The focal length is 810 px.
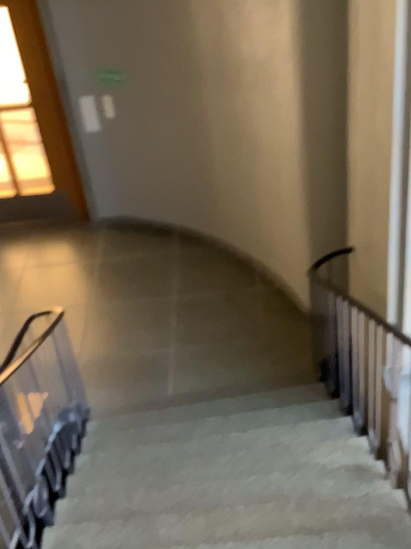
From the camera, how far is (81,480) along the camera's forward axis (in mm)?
4220

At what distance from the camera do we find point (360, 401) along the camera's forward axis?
4315mm

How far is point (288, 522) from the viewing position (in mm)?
3495

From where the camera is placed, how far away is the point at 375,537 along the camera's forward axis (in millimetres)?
3261

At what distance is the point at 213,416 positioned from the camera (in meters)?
4.98

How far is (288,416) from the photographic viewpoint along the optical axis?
4.85m

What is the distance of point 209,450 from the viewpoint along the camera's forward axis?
4.45 m

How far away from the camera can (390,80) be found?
3.73 metres
